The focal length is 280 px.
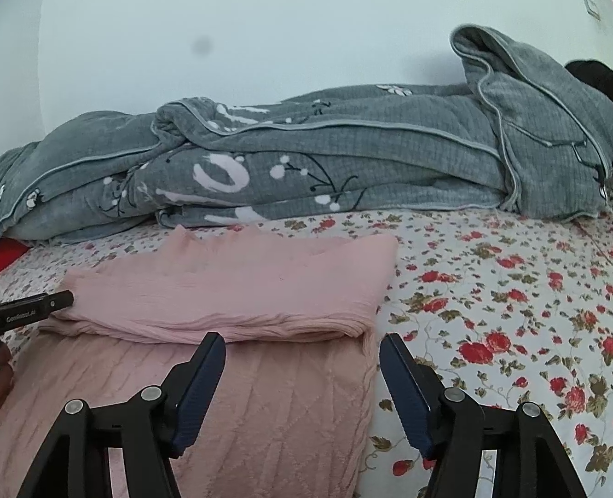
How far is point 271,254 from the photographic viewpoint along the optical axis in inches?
12.39

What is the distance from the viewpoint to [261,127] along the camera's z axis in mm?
431

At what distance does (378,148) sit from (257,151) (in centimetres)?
18.7

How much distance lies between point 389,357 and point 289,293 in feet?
0.39

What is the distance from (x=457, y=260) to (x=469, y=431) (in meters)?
0.24

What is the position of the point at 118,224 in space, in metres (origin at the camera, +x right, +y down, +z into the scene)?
(-0.404, -0.058, 0.513)

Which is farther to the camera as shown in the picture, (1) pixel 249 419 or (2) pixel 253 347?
(2) pixel 253 347

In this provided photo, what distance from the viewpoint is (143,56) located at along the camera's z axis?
610 mm

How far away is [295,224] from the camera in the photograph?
1.324 ft

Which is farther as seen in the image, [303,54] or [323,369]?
[303,54]

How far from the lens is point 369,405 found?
0.13 m

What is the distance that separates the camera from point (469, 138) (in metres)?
0.35

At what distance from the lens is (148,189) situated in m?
0.43

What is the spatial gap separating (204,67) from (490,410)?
0.86m

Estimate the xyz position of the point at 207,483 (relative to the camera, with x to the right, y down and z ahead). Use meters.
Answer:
(-0.047, 0.111, 0.094)

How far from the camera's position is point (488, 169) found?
358 millimetres

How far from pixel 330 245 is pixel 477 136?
0.953ft

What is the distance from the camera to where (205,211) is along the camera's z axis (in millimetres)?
445

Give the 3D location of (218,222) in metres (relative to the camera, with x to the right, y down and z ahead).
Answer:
(-0.140, -0.043, 0.436)

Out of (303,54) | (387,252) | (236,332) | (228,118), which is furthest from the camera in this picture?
(303,54)

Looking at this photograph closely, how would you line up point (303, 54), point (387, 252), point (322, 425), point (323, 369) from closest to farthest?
point (322, 425), point (323, 369), point (387, 252), point (303, 54)

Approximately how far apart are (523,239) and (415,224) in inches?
5.94

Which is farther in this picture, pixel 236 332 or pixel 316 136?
pixel 316 136
